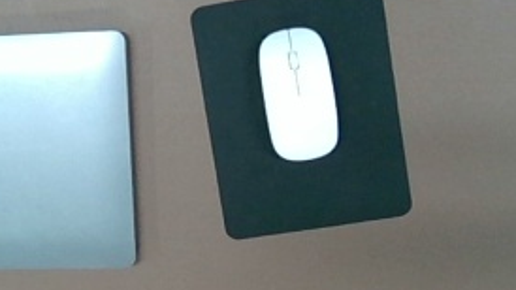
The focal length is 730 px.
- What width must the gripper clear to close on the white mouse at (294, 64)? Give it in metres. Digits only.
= 0.057
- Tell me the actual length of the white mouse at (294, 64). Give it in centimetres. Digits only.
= 11.1
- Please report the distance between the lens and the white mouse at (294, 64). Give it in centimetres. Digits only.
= 60.9
